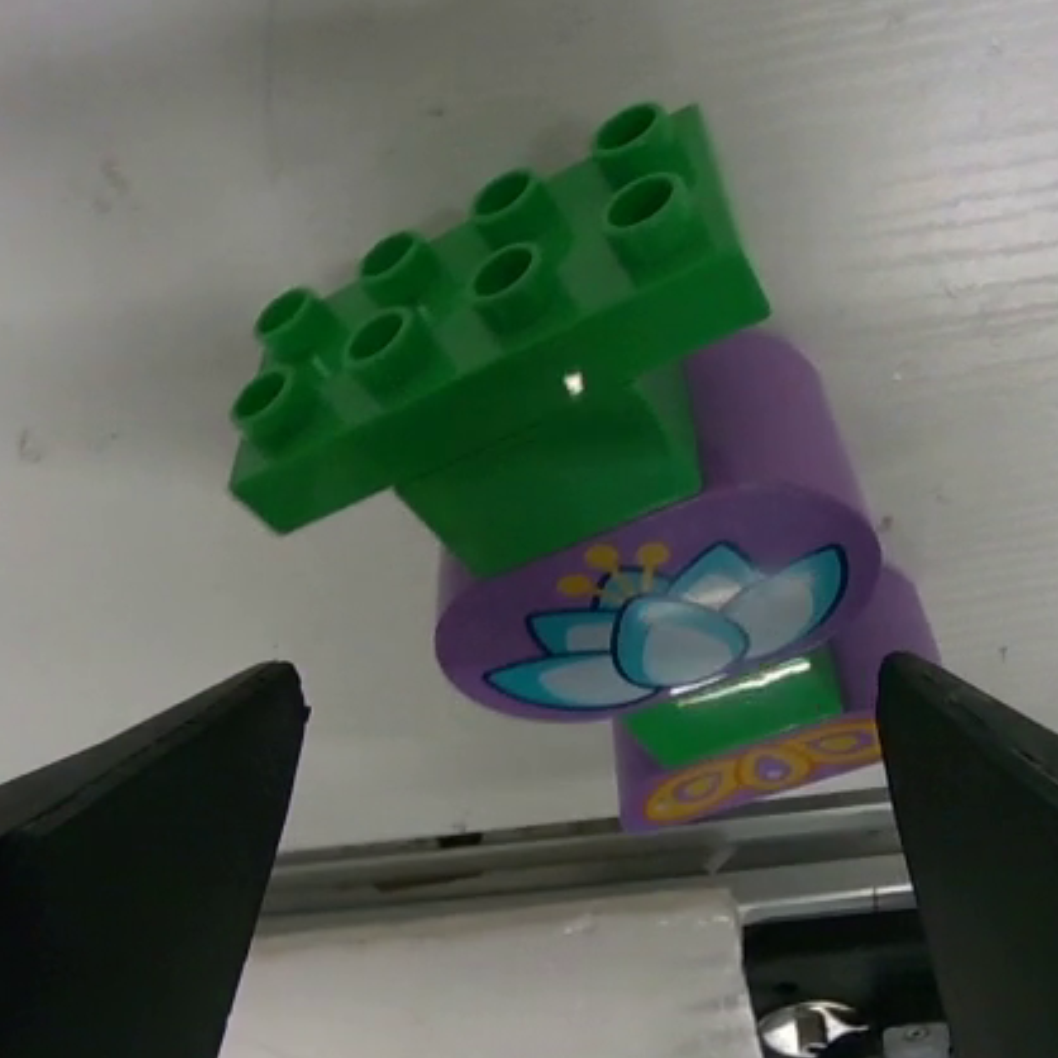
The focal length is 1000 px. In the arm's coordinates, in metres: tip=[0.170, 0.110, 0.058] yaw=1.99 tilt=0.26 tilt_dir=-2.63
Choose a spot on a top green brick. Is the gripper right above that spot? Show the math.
Top green brick: pixel (580, 277)
Spot straight below the gripper: (587, 678)
Offset right in the picture ~ 0.002 m
Offset up in the picture ~ 0.064 m
Picture right, in the arm's axes = (cos(yaw), sin(yaw)) = (cos(1.99), sin(1.99)) = (-0.407, 0.913)
Picture up, in the arm's axes = (-sin(yaw), cos(yaw)) = (-0.913, -0.407)
Move = offset right * picture right + offset up * picture up = 0.002 * (-0.407, 0.913) + 0.064 * (-0.913, -0.407) = (-0.059, -0.024) m
Target = tip + move = (0.170, 0.110) + (-0.059, -0.024) = (0.111, 0.086) m
Distance to move = sqrt((-0.059)**2 + (-0.024)**2) = 0.064 m
Lined up (within 0.02 m)? 0.064 >= 0.02, so no
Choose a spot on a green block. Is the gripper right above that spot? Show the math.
Green block: pixel (788, 694)
Spot straight below the gripper: (587, 678)
Offset right in the picture ~ 0.030 m
Offset up in the picture ~ -0.008 m
Picture right, in the arm's axes = (cos(yaw), sin(yaw)) = (cos(1.99), sin(1.99)) = (-0.407, 0.913)
Picture up, in the arm's axes = (-sin(yaw), cos(yaw)) = (-0.913, -0.407)
Move = offset right * picture right + offset up * picture up = 0.030 * (-0.407, 0.913) + (-0.008) * (-0.913, -0.407) = (-0.005, 0.031) m
Target = tip + move = (0.170, 0.110) + (-0.005, 0.031) = (0.165, 0.141) m
Distance to move = sqrt((-0.005)**2 + 0.031**2) = 0.031 m
Lined up (within 0.02 m)? 0.031 >= 0.02, so no
